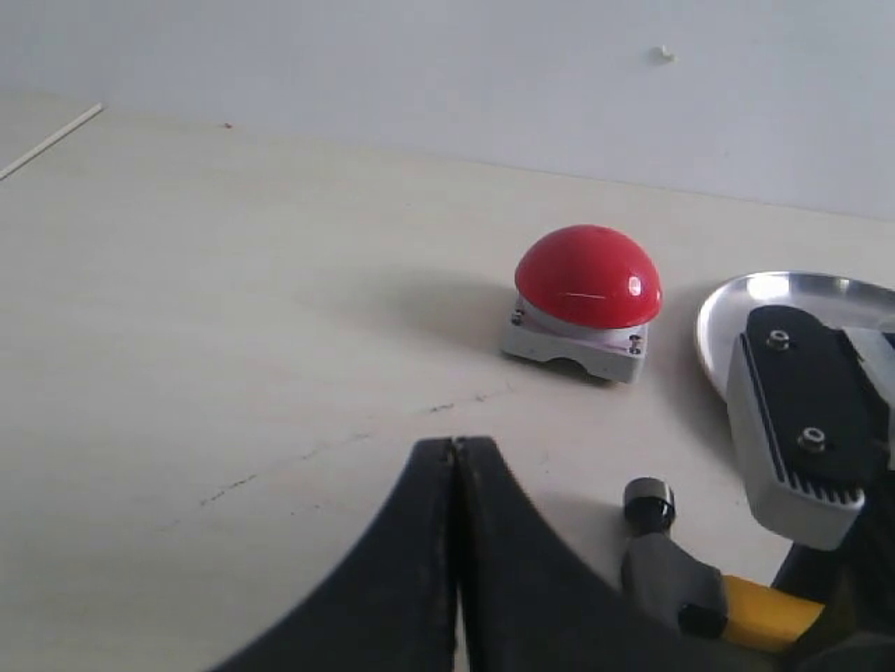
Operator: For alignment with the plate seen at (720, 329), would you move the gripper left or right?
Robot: right
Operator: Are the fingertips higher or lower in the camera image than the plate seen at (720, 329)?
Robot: lower
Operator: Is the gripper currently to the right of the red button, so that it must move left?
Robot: no
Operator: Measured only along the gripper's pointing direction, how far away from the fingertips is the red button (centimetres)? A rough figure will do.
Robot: 29 cm
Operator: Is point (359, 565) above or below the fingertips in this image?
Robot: below
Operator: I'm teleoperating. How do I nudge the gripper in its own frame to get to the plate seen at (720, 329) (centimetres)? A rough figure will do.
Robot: right: 19 cm, down: 11 cm and forward: 34 cm
